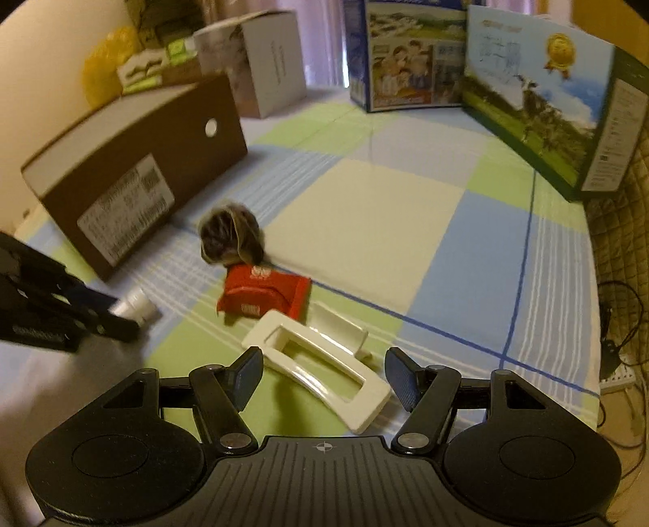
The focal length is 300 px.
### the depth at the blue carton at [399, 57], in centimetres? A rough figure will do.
36 cm

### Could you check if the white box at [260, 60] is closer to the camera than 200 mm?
No

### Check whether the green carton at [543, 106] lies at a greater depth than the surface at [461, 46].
No

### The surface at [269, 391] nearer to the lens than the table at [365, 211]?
Yes

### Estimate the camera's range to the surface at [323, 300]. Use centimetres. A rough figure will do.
22 cm

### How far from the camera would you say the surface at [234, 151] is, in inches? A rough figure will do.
14 in

